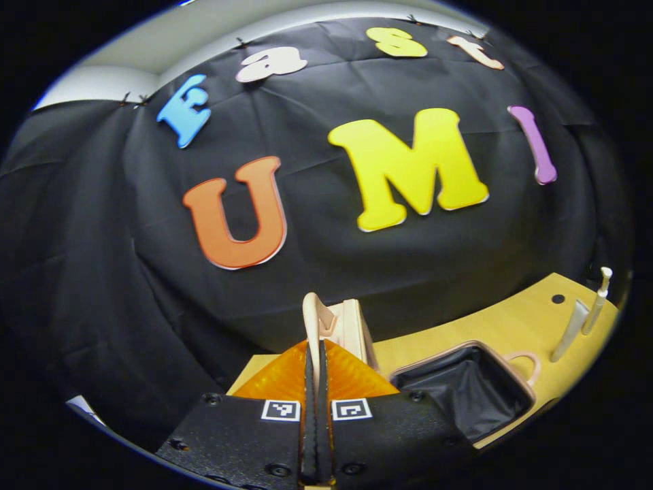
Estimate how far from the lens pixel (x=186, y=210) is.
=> 52.1 cm.
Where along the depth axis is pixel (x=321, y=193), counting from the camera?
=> 46.9 cm.
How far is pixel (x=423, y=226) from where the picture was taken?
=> 44.7 cm.
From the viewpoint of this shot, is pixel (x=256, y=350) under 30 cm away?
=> No.
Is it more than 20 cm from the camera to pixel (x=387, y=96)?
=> Yes.
